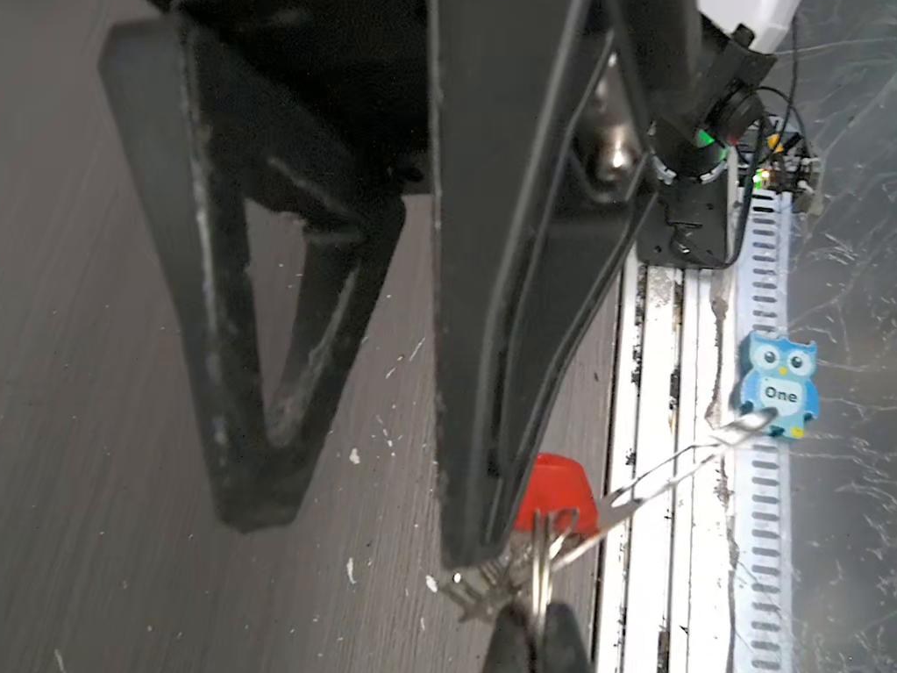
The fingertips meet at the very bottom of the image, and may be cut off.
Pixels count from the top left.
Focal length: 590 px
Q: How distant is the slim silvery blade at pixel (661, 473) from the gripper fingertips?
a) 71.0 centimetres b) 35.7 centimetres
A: b) 35.7 centimetres
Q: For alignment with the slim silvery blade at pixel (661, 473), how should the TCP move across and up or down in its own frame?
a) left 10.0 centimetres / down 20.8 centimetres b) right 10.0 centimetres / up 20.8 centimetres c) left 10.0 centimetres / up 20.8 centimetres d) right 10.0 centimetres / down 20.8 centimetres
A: d) right 10.0 centimetres / down 20.8 centimetres
